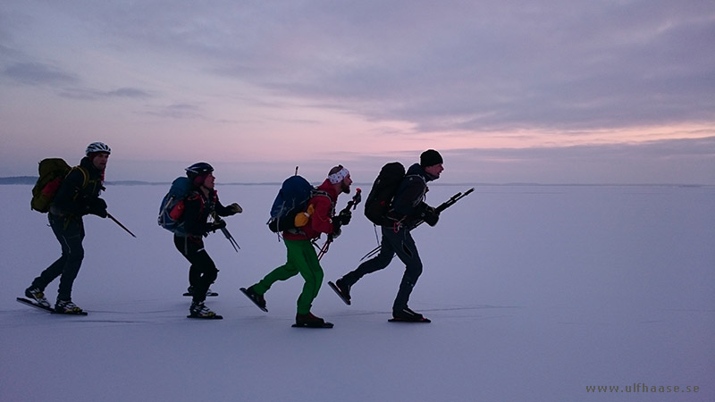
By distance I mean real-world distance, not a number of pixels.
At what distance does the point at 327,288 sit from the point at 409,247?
7.18ft

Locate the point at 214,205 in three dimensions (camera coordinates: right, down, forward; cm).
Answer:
(-173, 6, 583)

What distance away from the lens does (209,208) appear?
5492mm

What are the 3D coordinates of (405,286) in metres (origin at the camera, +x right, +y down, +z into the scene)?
(0.54, 0.96, 5.40)

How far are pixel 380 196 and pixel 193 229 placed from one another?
2.07 metres

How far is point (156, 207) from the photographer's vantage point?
25.8 meters

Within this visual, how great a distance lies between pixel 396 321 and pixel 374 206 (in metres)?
1.31

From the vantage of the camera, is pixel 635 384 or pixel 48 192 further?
pixel 48 192

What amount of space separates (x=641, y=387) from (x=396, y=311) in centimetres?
245

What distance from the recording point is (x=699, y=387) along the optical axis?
3.68m

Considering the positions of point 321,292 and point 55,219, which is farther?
point 321,292

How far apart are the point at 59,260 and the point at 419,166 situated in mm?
4354

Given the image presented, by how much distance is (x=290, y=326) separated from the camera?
5191 millimetres

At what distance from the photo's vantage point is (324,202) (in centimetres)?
498

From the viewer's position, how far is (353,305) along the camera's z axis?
620 centimetres

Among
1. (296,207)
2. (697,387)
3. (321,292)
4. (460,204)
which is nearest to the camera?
(697,387)

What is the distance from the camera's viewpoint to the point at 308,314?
5.12 meters

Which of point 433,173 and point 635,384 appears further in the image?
point 433,173

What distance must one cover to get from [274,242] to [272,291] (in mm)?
5441

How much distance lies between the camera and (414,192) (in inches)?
207

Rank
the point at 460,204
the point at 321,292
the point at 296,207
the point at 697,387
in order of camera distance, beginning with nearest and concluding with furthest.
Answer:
the point at 697,387 → the point at 296,207 → the point at 321,292 → the point at 460,204

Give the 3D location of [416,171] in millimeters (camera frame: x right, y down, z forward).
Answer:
(666, -326, 5395)

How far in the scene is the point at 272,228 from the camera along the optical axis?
5.09m
